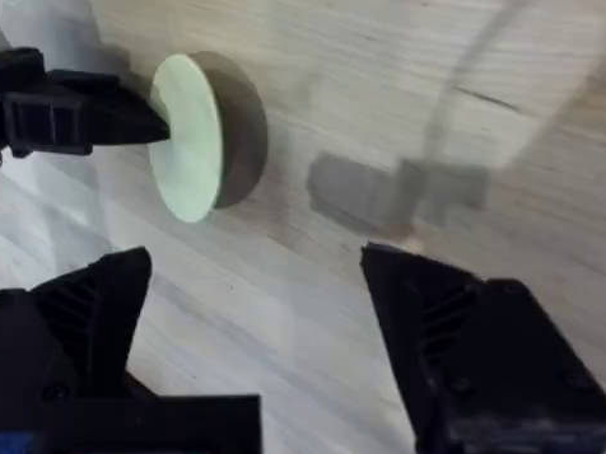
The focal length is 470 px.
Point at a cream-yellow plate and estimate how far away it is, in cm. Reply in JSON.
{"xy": [186, 157], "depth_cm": 33.5}
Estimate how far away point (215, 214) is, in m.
0.363
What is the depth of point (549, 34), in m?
0.212
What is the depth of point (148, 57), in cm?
35.3
